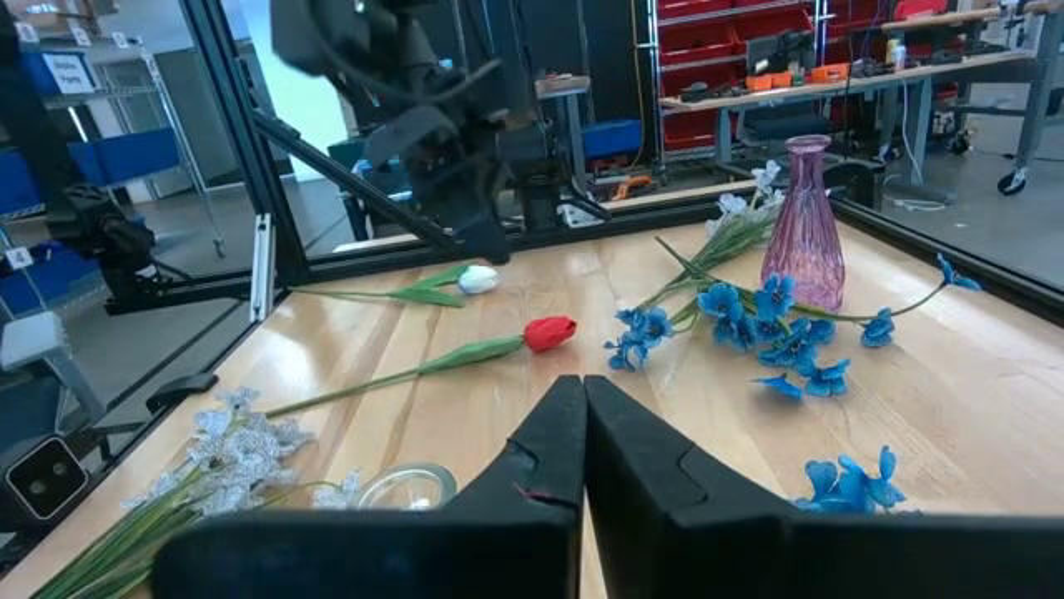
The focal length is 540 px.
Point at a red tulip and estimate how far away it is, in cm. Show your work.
Pixel: (552, 330)
Endpoints: (524, 340), (576, 323)
Apparent span = sqrt((576 - 524)^2 + (340 - 323)^2) = 55 px
Actual span: about 4.8 cm
Distance from the camera = focal length * actual span / apparent span = 540 * 4.8 / 55 = 47.1 cm
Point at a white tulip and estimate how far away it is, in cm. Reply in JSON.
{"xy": [477, 280], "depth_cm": 63.1}
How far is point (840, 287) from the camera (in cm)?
46.0
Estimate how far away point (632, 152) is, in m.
4.179
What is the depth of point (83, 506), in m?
0.378
